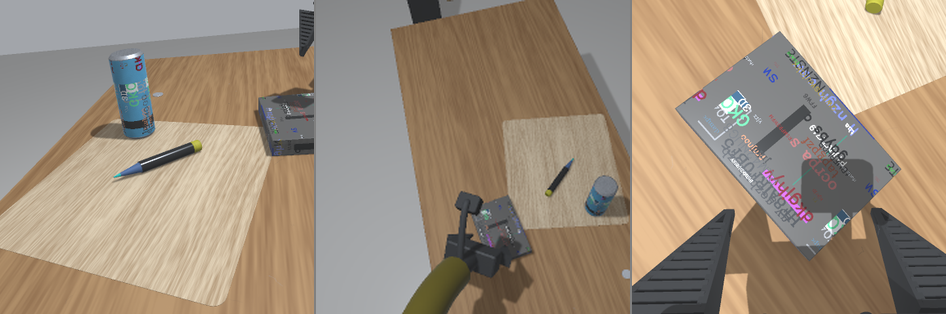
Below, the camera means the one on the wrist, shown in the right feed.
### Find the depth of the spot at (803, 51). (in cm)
approx. 27.3 cm

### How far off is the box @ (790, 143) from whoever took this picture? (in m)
approx. 0.233 m

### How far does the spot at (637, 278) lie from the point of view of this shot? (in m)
approx. 0.226 m

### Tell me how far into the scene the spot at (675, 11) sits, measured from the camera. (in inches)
approx. 10.3 in

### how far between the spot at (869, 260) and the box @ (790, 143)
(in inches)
approx. 4.9 in

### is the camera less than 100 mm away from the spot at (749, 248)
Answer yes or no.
no

